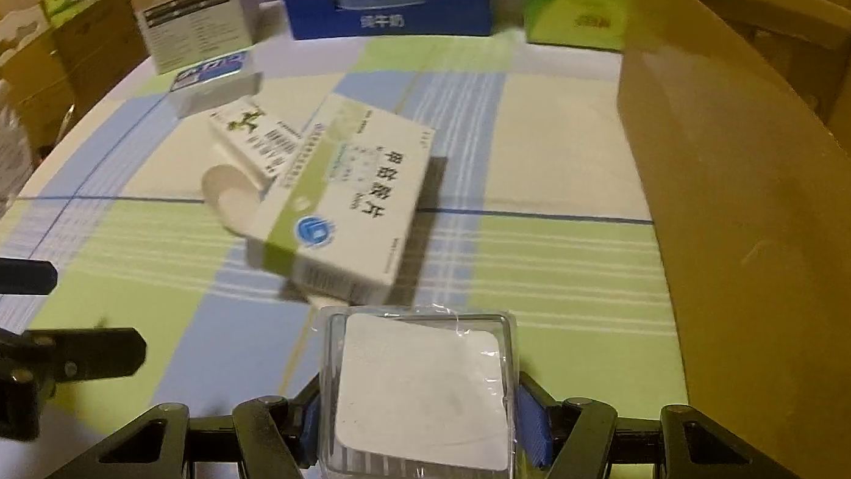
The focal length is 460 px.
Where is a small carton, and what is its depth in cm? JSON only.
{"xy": [331, 224], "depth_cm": 21.2}
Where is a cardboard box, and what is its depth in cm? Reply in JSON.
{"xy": [765, 103], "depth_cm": 10.5}
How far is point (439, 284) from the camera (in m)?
0.23
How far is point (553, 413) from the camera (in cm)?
10.0
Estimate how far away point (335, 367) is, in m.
0.13
